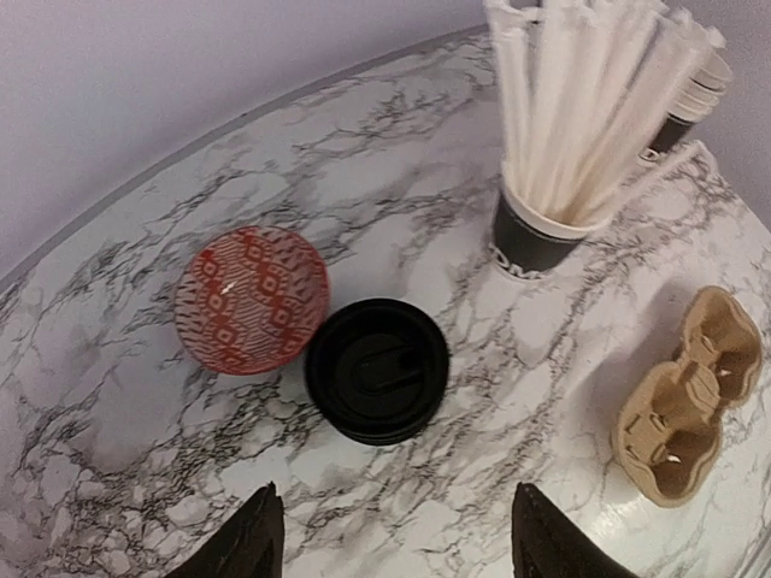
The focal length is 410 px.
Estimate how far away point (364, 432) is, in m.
0.23
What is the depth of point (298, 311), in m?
0.32
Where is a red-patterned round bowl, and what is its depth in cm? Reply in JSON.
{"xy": [253, 294], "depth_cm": 32.4}
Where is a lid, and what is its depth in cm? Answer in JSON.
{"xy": [378, 358], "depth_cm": 26.6}
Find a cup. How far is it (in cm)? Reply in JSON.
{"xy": [531, 243], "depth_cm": 27.9}
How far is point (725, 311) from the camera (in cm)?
30.1
